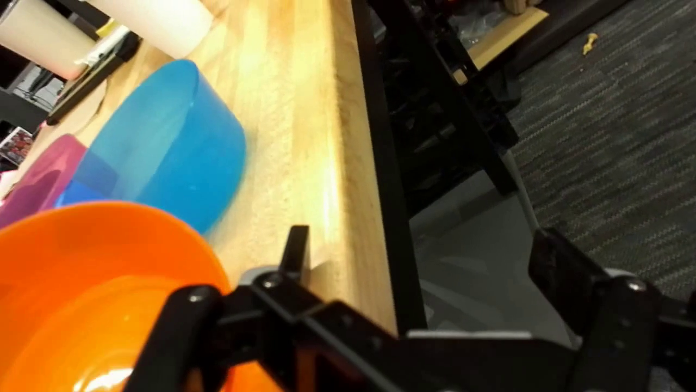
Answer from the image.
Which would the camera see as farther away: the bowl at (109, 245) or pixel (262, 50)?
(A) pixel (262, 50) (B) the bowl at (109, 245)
(A) pixel (262, 50)

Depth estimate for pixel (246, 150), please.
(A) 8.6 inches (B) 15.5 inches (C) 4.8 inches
(A) 8.6 inches

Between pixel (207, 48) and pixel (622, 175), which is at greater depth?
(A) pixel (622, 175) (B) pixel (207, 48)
(A) pixel (622, 175)

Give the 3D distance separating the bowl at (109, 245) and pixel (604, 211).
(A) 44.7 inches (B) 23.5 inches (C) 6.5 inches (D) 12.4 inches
(A) 44.7 inches

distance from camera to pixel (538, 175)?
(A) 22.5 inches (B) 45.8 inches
(B) 45.8 inches

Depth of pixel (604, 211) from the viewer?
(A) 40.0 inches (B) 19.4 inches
(A) 40.0 inches

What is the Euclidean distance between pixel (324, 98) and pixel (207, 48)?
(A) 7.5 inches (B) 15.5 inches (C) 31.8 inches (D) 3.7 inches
(A) 7.5 inches

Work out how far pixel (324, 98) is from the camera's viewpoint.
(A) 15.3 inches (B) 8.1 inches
(B) 8.1 inches

